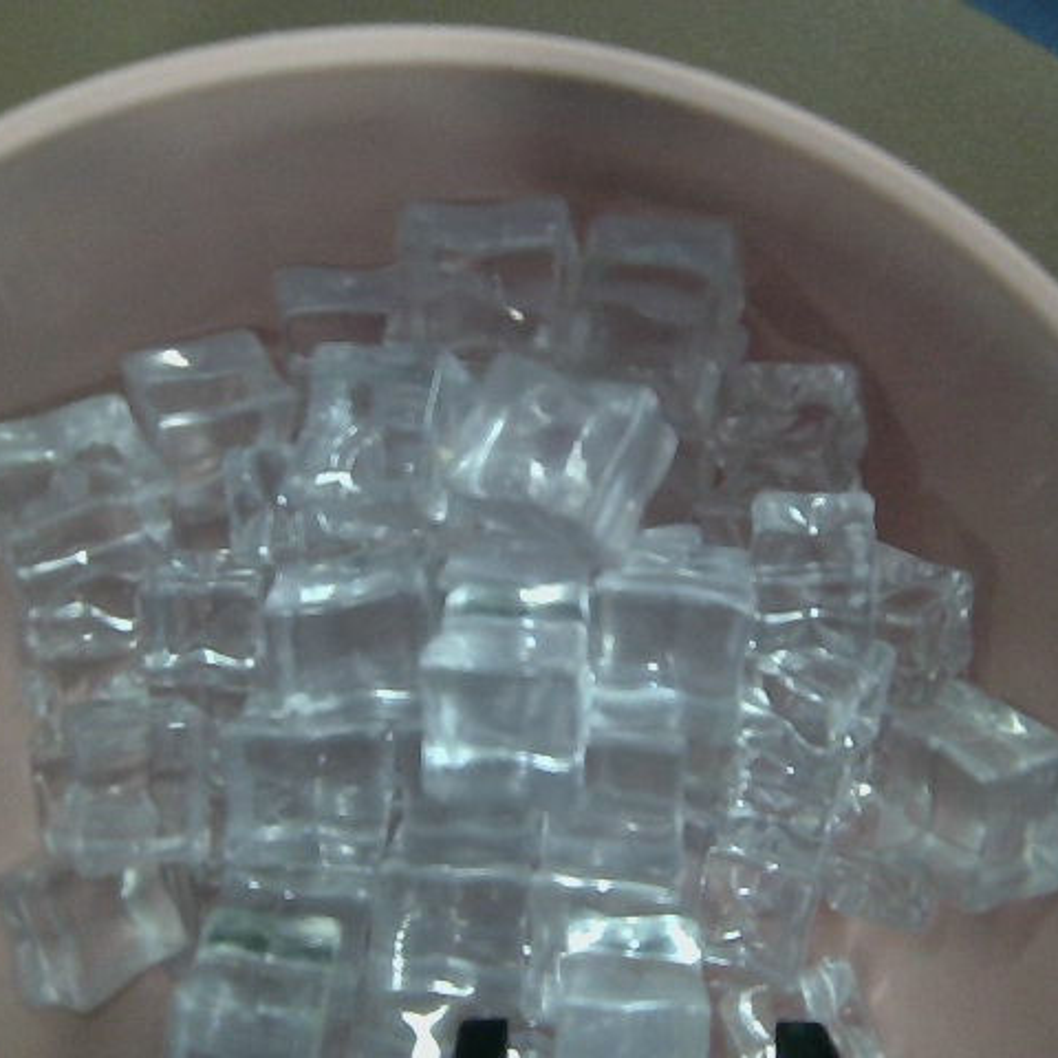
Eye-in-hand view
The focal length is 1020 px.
Am I right that the ice @ (82,935) is wider than 6 cm? Answer yes or no.

no

Tell me which of the ice @ (82,935) and the round pink bowl is more distant from the lens.

It would be the ice.

